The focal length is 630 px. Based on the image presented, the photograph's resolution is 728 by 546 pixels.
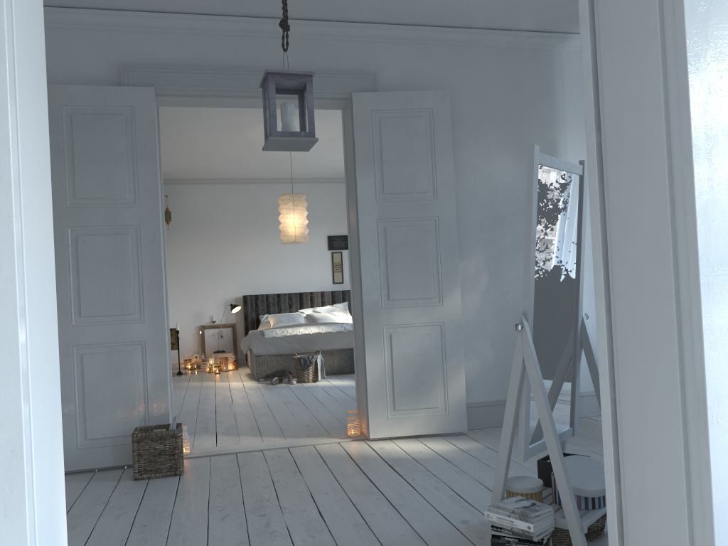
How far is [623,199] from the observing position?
60.1 inches

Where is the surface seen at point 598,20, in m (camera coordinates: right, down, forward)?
(0.59, -0.66, 1.58)

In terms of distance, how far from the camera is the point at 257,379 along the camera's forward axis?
7.68m

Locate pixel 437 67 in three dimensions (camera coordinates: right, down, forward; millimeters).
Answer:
(521, -1535, 4465)

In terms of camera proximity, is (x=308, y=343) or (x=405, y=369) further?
(x=308, y=343)

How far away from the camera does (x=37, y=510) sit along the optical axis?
108cm

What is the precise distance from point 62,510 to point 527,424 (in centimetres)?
159

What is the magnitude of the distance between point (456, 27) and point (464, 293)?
1859mm

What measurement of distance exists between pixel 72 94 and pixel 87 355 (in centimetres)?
159

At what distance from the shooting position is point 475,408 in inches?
175

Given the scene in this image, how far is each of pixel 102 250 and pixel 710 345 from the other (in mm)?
3456

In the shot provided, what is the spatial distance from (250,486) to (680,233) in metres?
2.64

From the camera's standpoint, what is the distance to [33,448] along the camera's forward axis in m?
1.07

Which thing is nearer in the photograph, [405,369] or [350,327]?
[405,369]

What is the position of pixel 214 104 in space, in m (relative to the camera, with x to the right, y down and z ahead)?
(-1.01, -1.21, 4.25)

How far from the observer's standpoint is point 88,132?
384cm

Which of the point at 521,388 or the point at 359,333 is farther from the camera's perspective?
the point at 359,333

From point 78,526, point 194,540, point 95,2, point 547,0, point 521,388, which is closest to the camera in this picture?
point 521,388

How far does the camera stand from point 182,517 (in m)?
2.92

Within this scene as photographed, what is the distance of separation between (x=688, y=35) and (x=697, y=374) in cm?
70

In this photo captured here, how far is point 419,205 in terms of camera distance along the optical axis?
14.0 feet

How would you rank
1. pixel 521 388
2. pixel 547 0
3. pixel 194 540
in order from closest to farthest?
pixel 521 388 → pixel 194 540 → pixel 547 0

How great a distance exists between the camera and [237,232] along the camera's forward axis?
961 centimetres
